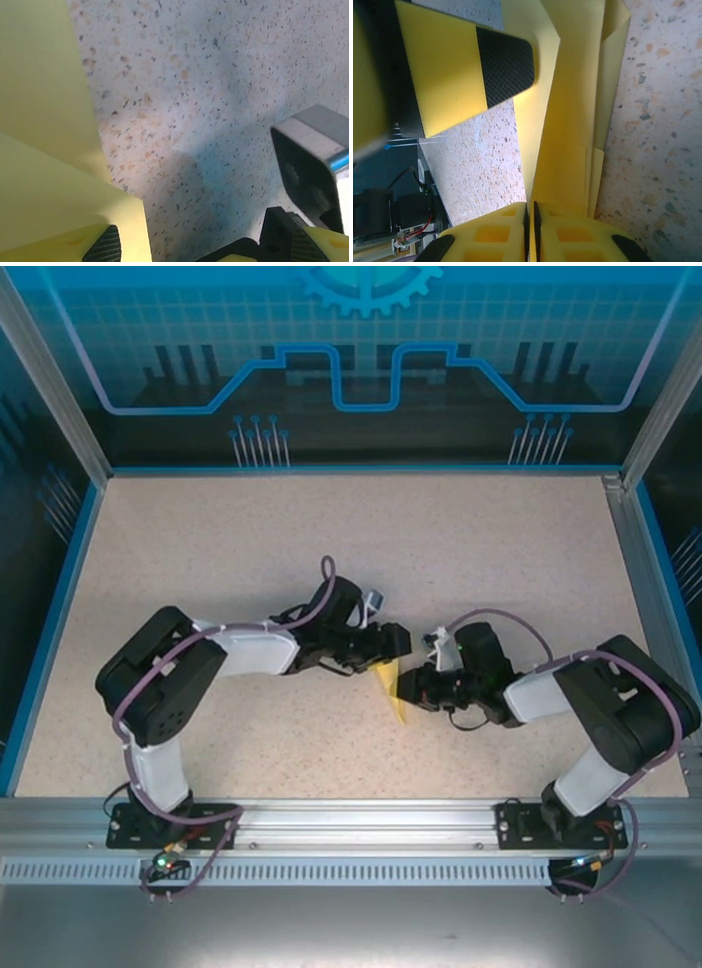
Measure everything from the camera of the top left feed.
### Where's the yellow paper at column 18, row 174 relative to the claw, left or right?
left

